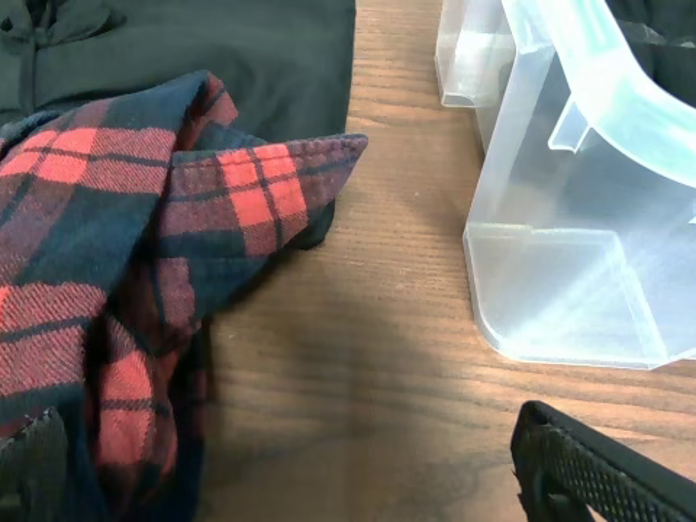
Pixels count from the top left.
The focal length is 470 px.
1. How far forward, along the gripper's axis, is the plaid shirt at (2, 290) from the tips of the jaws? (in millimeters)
32 mm
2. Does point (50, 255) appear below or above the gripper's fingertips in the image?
above
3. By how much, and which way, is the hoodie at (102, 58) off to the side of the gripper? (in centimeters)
9.3 cm to the left
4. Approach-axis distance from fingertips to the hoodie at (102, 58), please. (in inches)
7.8 in
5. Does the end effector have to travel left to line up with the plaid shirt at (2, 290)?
yes
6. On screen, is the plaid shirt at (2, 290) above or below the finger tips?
above
